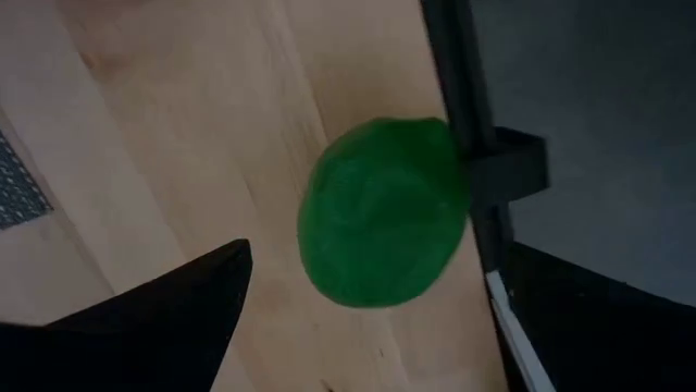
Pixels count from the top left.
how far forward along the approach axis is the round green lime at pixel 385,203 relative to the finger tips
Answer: The round green lime at pixel 385,203: 2.0cm.
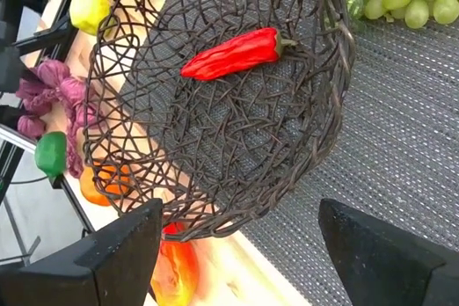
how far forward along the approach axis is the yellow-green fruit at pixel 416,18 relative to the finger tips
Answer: The yellow-green fruit at pixel 416,18: 16.6cm.
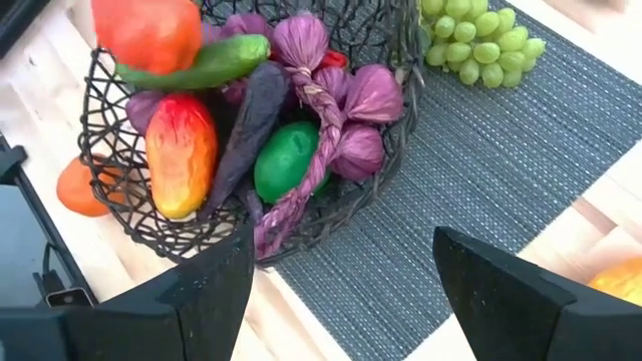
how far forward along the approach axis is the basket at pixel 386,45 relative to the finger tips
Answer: The basket at pixel 386,45: 21.9cm.
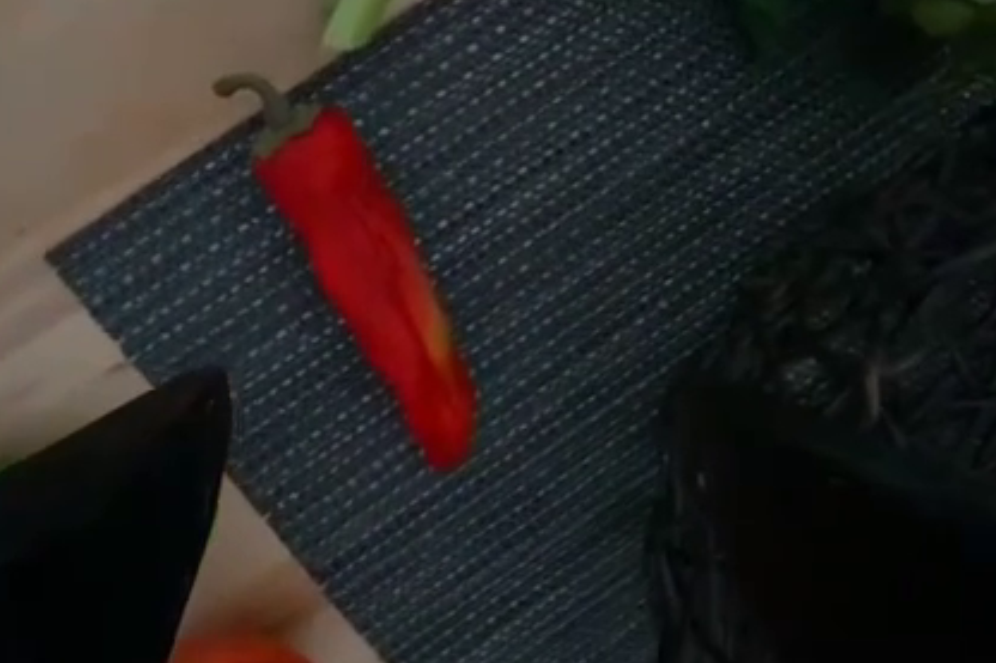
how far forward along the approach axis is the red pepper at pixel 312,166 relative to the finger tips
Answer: The red pepper at pixel 312,166: 10.7cm.
